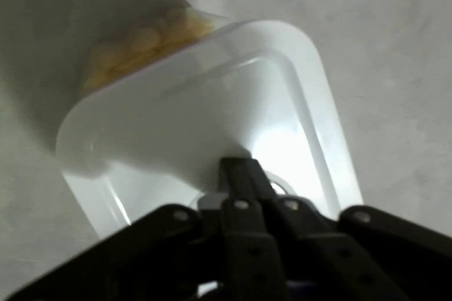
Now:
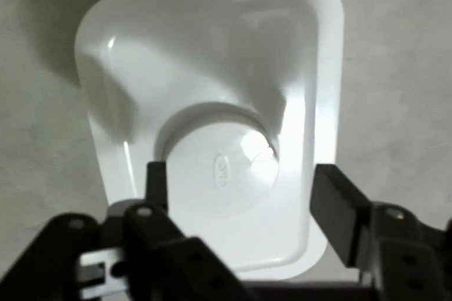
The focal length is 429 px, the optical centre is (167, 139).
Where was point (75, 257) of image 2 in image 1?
on the gripper
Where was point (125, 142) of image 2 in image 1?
moved
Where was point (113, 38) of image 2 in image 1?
moved
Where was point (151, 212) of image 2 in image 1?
on the gripper
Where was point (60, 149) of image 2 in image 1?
[87, 233]
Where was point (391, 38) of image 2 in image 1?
[398, 71]
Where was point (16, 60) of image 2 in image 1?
[34, 151]
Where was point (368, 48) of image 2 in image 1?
[378, 84]
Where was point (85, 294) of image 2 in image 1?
on the gripper
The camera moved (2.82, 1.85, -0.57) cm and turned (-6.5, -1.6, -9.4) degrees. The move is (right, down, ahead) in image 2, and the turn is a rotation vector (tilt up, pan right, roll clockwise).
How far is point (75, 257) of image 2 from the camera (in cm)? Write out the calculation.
Match in image 1: it moves with the camera, so can't triangulate
Estimated depth ≈ 10.3 cm
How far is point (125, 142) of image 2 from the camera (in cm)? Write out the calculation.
Match in image 1: it moved, so can't triangulate
Estimated depth ≈ 18.8 cm
